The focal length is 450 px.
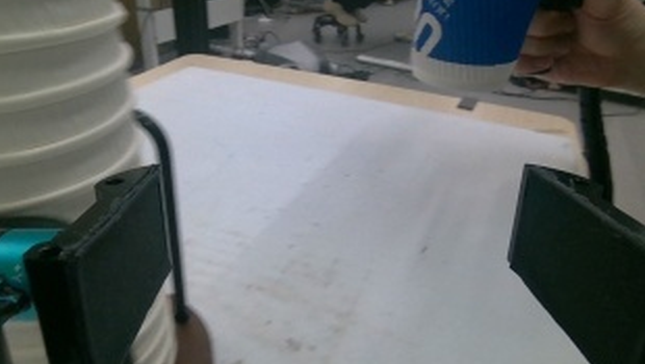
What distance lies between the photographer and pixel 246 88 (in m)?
0.584

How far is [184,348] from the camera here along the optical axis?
8.87 inches

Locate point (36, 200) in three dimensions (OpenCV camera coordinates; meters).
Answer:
(-0.081, 0.005, 0.122)

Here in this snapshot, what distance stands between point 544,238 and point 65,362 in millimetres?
91

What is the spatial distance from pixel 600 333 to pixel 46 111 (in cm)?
13.4

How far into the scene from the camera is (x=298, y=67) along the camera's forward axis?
2022 millimetres

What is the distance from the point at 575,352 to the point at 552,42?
0.205 m

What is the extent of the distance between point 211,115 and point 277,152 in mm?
116

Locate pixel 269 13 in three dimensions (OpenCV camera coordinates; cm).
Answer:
(-46.4, -145.4, 388.2)

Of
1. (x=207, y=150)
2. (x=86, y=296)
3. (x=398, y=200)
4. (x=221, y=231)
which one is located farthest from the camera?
(x=207, y=150)

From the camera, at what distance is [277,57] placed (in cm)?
207.4

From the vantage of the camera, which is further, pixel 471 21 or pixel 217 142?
pixel 217 142

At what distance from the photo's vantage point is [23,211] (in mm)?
122

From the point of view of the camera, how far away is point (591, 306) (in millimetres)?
81

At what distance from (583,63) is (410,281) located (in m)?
0.211

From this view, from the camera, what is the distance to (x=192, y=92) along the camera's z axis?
56.5 centimetres

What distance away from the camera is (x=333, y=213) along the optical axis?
355mm

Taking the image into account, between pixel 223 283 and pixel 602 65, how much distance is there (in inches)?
12.35

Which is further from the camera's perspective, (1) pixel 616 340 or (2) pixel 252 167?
(2) pixel 252 167

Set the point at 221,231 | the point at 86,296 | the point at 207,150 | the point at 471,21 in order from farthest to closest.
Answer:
the point at 207,150
the point at 221,231
the point at 471,21
the point at 86,296

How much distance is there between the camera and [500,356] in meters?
0.248

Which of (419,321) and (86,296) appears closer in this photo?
(86,296)

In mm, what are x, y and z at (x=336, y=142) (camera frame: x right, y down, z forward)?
(13, -40, 461)
